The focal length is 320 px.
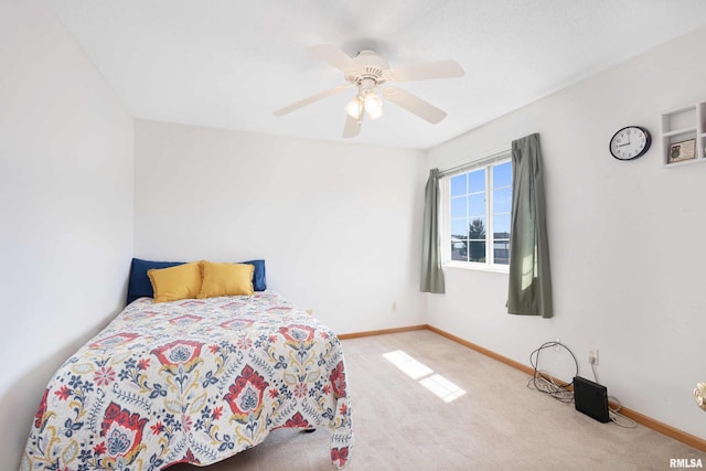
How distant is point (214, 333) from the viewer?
180cm

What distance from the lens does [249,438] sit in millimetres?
1624

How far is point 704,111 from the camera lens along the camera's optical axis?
1786mm

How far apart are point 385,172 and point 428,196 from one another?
63 centimetres

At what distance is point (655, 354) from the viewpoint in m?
2.00

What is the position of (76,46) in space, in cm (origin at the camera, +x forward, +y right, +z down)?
(190, -163, -111)

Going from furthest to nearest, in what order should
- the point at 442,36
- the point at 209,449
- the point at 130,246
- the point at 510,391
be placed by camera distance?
the point at 130,246, the point at 510,391, the point at 442,36, the point at 209,449

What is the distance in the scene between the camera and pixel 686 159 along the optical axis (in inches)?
73.1

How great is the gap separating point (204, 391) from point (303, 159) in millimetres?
2692

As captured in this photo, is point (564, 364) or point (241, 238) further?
point (241, 238)

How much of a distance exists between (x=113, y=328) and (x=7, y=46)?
1.48 metres

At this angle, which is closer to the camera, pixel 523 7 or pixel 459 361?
pixel 523 7

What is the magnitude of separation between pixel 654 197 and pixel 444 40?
64.7 inches

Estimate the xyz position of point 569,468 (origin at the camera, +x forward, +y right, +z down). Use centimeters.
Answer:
(166, 112, 121)

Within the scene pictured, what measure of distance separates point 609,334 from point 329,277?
2594mm

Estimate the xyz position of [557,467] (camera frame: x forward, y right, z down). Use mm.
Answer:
(1672, 1067, 1207)

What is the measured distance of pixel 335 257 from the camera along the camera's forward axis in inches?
151

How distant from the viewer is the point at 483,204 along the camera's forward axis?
3.49 m

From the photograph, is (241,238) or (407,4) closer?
(407,4)

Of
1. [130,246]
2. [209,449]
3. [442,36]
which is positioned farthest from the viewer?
[130,246]

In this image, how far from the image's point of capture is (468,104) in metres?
2.81

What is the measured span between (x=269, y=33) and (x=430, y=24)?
0.90 meters

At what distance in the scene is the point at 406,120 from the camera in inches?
125
